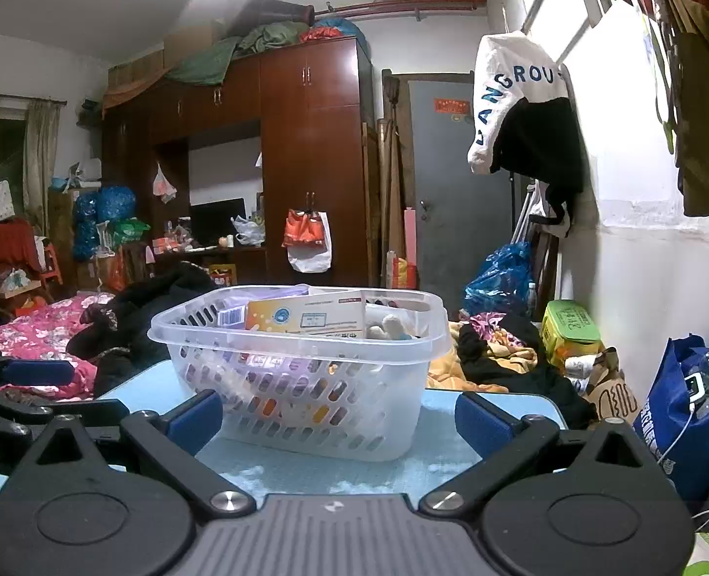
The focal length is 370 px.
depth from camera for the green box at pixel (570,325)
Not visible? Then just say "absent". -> 3.4 ft
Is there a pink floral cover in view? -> yes
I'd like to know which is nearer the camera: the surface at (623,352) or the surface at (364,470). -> the surface at (364,470)
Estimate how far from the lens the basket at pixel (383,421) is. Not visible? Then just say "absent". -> 1.0 ft
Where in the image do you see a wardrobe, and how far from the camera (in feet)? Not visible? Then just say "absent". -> (315,151), 8.1 ft
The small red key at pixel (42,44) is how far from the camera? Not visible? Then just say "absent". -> absent
